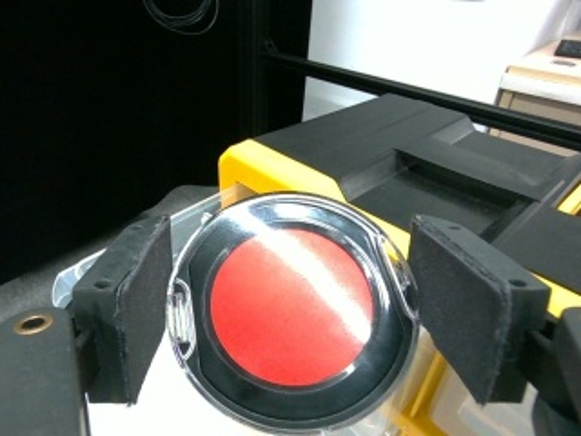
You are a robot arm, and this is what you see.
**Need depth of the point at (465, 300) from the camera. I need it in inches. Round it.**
3 in

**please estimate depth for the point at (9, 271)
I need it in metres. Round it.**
1.24 m

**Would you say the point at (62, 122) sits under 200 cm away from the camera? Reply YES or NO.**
YES

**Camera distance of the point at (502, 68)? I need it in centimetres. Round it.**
110 cm

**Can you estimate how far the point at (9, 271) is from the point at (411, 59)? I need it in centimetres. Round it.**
146 cm

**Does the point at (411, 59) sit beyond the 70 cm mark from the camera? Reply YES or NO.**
YES

